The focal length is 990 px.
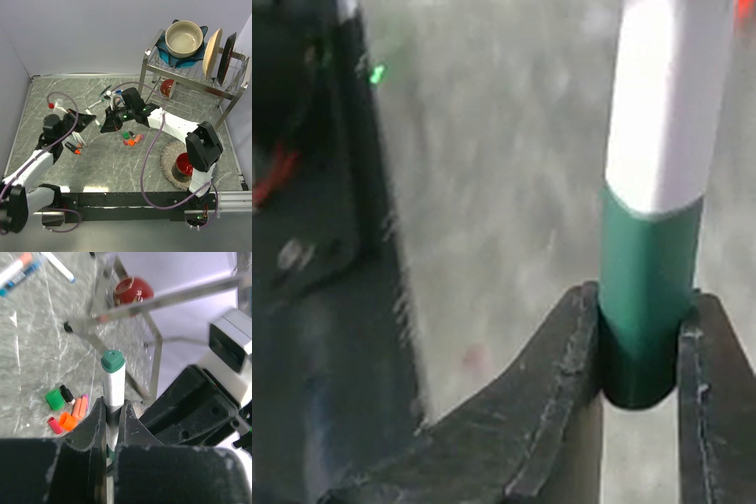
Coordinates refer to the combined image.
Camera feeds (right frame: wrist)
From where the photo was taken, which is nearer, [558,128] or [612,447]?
[612,447]

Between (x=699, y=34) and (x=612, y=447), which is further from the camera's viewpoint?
(x=612, y=447)

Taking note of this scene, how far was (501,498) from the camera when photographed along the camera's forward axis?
0.08 m

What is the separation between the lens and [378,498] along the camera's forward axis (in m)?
0.08

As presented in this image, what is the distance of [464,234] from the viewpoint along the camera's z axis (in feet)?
1.33

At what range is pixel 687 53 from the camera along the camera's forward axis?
0.11m

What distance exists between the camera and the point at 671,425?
0.33 meters

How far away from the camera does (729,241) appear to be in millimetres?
321

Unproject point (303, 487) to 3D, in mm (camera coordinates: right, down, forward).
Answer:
(-85, 102, 456)

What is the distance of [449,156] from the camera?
0.42 m

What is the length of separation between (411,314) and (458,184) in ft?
0.19

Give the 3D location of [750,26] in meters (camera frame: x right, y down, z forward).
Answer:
(0.082, -0.076, 0.320)

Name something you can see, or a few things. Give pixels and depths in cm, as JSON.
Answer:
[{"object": "green cap", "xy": [654, 254], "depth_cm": 12.4}]

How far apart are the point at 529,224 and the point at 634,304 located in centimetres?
25.5

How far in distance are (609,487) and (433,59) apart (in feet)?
0.64

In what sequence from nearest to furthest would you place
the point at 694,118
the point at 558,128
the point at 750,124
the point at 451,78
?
the point at 694,118 → the point at 750,124 → the point at 558,128 → the point at 451,78

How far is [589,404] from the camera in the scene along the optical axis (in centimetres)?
11.7

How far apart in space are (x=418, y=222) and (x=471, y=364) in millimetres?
67
